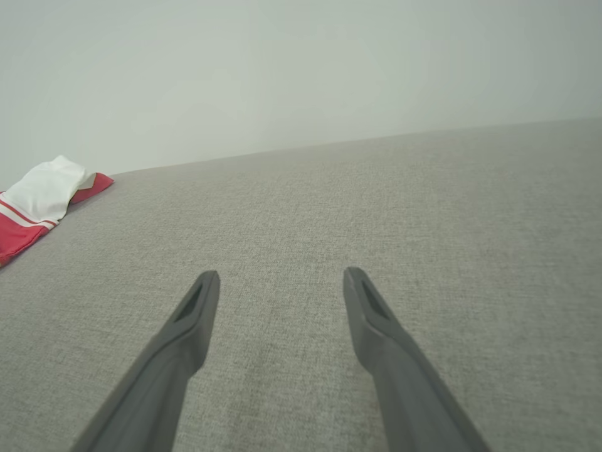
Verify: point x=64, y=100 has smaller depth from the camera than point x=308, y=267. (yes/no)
No.
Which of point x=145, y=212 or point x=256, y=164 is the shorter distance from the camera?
Point x=145, y=212 is closer.
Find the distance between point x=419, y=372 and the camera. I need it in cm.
Its depth is about 6.6 centimeters.
